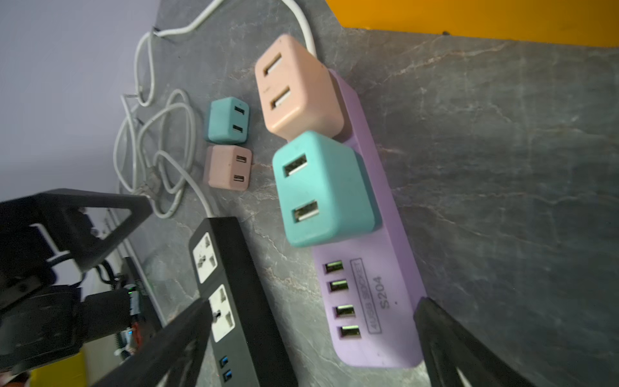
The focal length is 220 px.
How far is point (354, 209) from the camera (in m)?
0.089
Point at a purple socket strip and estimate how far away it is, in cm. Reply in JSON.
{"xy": [385, 302], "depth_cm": 10.6}
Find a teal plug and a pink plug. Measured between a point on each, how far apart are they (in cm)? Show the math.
Teal plug: at (321, 187), depth: about 8.3 cm
Pink plug: at (294, 87), depth: about 9.6 cm
Gap across the image: about 4.3 cm
Depth gap = 9.6 - 8.3 = 1.3 cm
Total distance = sqrt(gap across the image^2 + depth gap^2) = sqrt(4.3^2 + 1.3^2) = 4.5 cm
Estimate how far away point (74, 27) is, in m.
0.435
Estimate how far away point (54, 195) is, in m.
0.165
